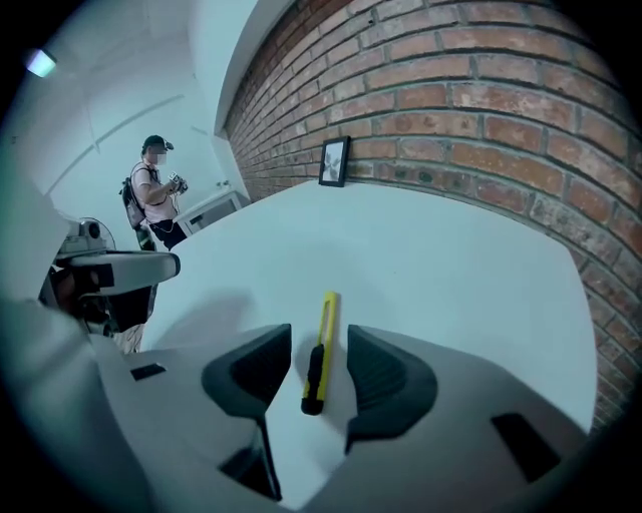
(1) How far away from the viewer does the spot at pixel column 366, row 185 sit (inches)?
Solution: 15.9 inches.
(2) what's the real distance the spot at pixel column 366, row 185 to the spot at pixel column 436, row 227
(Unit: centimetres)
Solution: 26.0 centimetres.
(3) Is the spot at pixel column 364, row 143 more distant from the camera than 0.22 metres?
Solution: Yes.
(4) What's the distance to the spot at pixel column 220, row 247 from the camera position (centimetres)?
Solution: 29.2 centimetres.
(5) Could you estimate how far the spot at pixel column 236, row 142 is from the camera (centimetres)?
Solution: 118.4 centimetres.
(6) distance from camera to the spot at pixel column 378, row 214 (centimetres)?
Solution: 26.5 centimetres.
